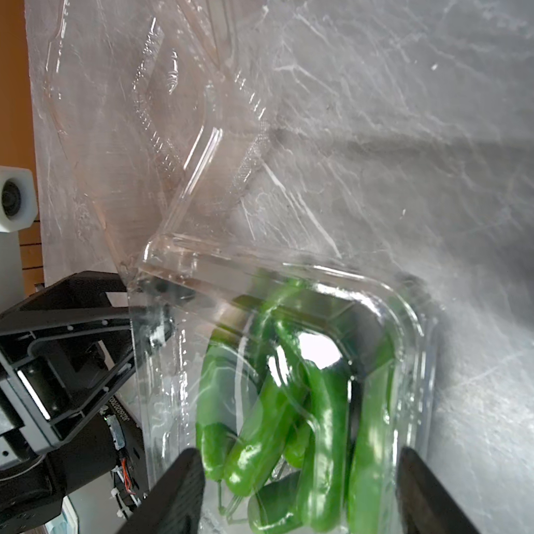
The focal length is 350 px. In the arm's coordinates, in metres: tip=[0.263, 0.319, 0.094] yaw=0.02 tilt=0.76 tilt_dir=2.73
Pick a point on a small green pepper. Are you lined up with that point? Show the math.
Small green pepper: at (371, 456)
Spot straight below the gripper: (416, 371)
Gap right in the image ≈ -0.003 m
Gap up in the image ≈ -0.024 m
Image right, in the arm's axes = (cos(yaw), sin(yaw)) = (cos(0.02), sin(0.02)) = (1.000, 0.020)
Image up, in the arm's axes = (-sin(yaw), cos(yaw)) = (-0.020, 1.000)
Move = gap right · image right + gap up · image up = -0.003 · (1.000, 0.020) + (-0.024) · (-0.020, 1.000) = (-0.003, -0.024) m
Goal = tip + move = (0.263, 0.319) + (-0.003, -0.024) = (0.260, 0.295) m
Distance to move = √((-0.003)² + (-0.024)²) = 0.024 m
Lined up (within 0.02 m)? 0.024 ≥ 0.02, so no
